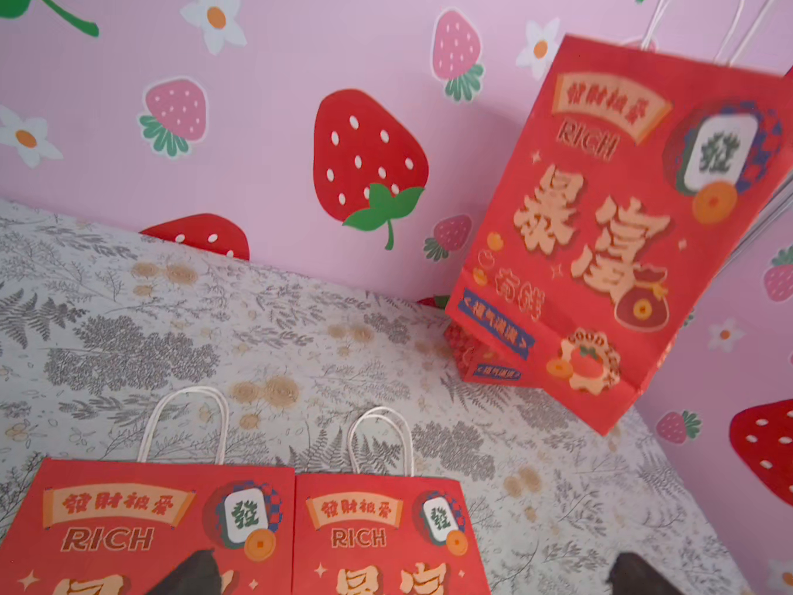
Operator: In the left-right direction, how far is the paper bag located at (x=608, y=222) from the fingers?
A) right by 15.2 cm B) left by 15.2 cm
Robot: A)
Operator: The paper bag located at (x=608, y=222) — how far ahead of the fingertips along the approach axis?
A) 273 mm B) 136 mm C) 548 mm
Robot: A)
